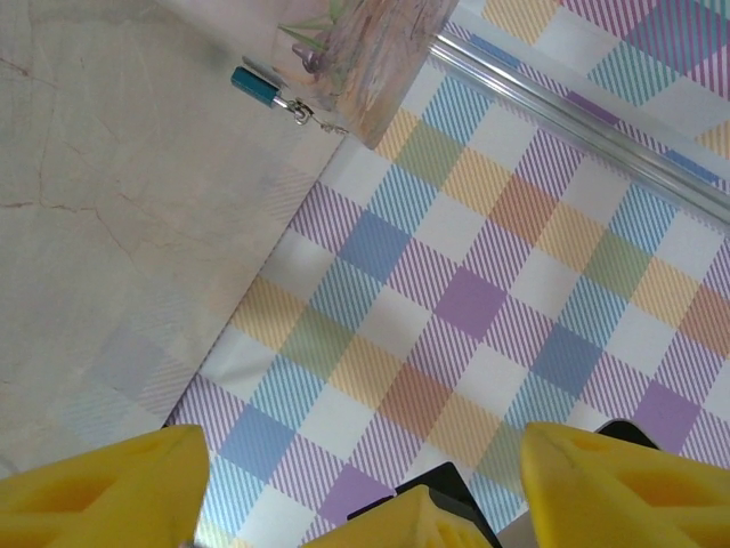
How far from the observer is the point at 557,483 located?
3.05 inches

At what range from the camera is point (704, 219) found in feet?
2.402

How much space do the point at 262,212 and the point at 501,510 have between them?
0.570 metres

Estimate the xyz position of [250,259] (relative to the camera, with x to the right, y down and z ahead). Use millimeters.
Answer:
(-132, -19, 548)

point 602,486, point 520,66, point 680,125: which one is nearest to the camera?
point 602,486

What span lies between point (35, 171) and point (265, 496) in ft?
2.046

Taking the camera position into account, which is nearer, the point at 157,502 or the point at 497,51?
the point at 157,502

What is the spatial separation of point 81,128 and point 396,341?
56.8 cm

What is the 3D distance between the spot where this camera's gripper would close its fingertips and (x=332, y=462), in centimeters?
64.0

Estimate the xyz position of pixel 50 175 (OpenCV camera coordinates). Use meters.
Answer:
(-0.127, -0.041, 0.183)

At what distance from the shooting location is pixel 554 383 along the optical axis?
700 mm

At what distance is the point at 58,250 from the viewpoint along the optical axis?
0.700ft

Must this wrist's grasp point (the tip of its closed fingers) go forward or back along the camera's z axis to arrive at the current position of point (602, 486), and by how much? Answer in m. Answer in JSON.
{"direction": "back", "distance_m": 0.029}

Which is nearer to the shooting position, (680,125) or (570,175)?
(680,125)

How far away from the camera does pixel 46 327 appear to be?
0.777 feet

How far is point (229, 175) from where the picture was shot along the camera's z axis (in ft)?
1.148

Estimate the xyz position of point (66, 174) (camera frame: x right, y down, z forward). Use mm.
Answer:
(-126, -44, 191)

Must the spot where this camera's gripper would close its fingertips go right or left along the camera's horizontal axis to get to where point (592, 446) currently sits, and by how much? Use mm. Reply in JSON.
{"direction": "right", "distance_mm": 40}

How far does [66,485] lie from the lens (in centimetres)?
7.0

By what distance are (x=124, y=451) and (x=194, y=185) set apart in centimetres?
25.7

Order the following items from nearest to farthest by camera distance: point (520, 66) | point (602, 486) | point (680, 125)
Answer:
1. point (602, 486)
2. point (680, 125)
3. point (520, 66)

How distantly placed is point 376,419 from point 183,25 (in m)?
0.599

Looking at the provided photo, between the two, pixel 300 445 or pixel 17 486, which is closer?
pixel 17 486

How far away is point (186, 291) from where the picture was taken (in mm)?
405

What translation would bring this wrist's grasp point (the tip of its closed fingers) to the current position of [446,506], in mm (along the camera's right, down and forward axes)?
(24, 31, 34)

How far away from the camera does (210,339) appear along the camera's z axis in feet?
1.904

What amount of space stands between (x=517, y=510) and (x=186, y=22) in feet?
2.452
